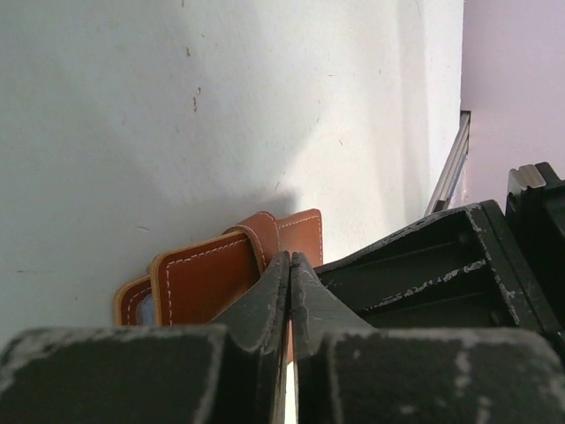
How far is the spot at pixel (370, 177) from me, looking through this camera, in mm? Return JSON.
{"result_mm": 284}
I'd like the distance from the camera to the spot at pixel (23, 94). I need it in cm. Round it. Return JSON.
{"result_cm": 9}
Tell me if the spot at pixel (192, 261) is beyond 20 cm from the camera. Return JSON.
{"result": false}
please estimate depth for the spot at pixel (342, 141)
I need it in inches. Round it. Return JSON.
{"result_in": 9}
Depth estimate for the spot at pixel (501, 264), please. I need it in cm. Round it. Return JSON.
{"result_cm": 11}
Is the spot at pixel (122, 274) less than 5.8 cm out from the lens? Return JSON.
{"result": false}
